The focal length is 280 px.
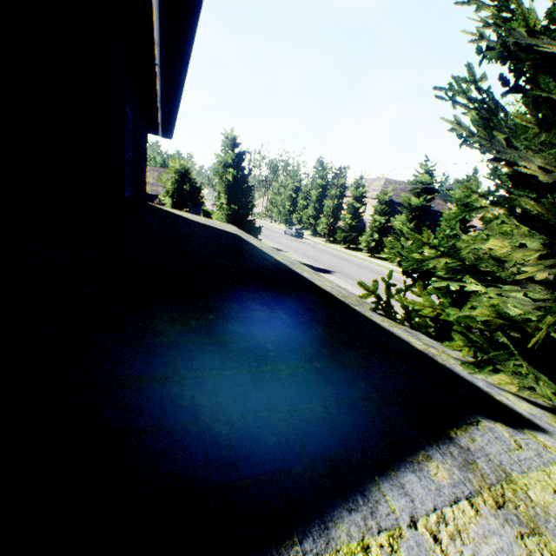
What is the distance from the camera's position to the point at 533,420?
260cm

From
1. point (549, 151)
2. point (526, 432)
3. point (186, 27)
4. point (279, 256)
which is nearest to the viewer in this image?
point (526, 432)

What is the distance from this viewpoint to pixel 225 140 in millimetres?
24000

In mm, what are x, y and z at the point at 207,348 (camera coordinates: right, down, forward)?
(-568, 568, 2229)

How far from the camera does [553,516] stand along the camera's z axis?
5.36ft

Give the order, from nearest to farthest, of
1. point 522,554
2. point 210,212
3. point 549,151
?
point 522,554
point 549,151
point 210,212

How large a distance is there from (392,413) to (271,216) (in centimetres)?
7097

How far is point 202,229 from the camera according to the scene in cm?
925

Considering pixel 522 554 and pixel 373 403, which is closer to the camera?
pixel 522 554

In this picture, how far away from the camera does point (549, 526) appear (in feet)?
5.18

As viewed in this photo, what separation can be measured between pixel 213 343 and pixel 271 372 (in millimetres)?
539

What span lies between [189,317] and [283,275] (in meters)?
3.38

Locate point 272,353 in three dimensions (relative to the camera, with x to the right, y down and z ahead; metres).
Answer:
(-0.05, 0.64, 2.36)

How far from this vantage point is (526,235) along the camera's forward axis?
11.4ft

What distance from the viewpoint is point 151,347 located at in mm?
2111

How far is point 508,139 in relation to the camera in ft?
11.6

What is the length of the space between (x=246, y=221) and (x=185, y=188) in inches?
295

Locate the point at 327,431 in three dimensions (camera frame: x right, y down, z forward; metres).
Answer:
(0.32, 0.99, 1.80)

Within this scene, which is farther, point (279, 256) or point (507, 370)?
point (279, 256)

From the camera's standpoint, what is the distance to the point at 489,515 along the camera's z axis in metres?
1.55

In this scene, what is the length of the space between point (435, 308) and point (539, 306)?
1.27 m

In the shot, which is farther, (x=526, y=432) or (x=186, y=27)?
(x=186, y=27)

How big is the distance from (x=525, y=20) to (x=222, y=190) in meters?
22.8
